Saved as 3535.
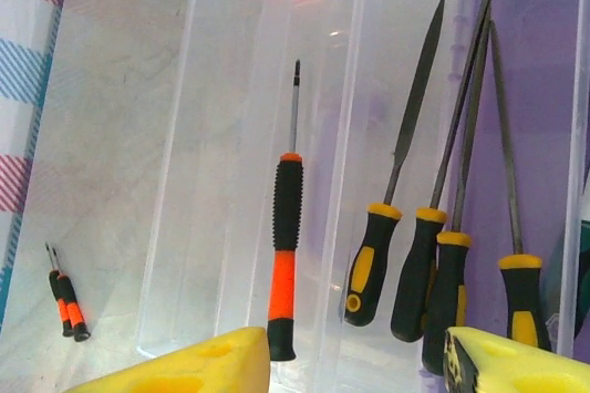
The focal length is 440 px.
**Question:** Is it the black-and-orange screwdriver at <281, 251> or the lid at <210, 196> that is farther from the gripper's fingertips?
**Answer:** lid

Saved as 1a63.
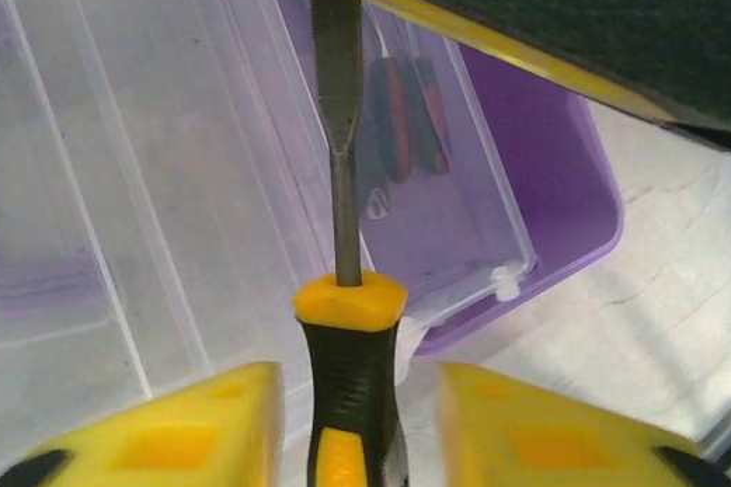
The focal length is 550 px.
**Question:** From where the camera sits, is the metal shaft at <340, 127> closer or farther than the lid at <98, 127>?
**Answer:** closer

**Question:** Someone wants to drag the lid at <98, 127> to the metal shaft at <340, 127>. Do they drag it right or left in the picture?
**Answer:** right

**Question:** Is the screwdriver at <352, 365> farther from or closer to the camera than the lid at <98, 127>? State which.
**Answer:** closer

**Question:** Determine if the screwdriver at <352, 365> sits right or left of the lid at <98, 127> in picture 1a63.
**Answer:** right

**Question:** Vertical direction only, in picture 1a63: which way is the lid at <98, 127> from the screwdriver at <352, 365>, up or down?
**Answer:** up

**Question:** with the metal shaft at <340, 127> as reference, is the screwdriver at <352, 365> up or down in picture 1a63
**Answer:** down

